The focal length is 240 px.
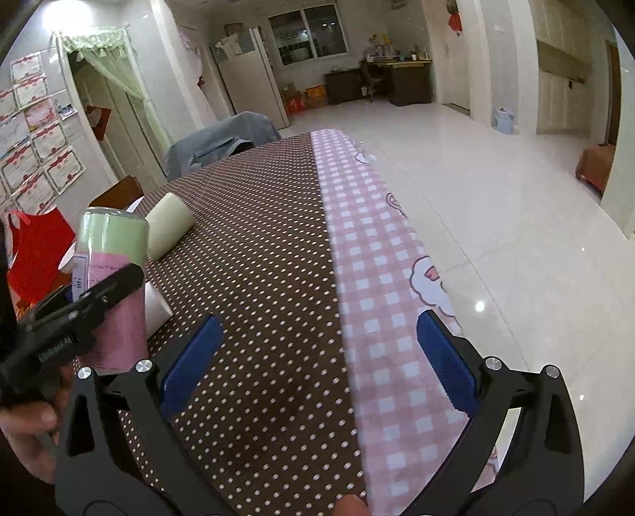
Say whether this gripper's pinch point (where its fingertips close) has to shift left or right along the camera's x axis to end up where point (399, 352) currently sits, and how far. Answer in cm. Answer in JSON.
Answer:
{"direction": "right", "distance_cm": 6.4}

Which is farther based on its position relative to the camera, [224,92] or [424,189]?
[224,92]

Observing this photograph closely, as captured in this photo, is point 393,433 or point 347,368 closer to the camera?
point 393,433

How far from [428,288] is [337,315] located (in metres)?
0.089

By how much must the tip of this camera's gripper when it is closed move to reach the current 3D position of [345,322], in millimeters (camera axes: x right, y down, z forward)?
(23, 31, 82)

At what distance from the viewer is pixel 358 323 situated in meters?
0.207

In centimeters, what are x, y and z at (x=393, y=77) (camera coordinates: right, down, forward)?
(107.9, -244.3, 278.2)

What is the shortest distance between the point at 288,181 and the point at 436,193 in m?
1.355

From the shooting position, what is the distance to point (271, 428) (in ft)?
0.498

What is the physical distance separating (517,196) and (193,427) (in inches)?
76.10

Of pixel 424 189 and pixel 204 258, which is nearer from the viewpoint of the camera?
pixel 204 258

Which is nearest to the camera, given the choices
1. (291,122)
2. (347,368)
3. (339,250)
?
(347,368)

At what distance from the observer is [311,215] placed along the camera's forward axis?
33.6 centimetres

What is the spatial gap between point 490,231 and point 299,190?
1.242 meters

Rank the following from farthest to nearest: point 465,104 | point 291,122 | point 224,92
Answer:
point 291,122 > point 224,92 > point 465,104

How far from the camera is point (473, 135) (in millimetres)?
2001

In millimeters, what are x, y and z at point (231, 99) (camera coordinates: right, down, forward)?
(-1311, -2218, 3040)

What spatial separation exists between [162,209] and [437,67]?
3877 millimetres

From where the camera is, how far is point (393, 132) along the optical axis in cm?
236.3

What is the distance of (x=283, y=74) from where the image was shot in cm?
377.7

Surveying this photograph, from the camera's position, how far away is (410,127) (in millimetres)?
2387

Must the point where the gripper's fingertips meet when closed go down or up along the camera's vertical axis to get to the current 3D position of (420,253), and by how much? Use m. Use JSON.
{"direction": "up", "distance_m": 0.030}

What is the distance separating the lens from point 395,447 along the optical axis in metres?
0.123

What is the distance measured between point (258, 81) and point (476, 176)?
313.7cm

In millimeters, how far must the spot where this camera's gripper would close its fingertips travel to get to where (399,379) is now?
94

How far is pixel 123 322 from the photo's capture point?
0.403ft

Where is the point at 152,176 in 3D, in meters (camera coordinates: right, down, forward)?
(-1.684, -0.722, 1.993)
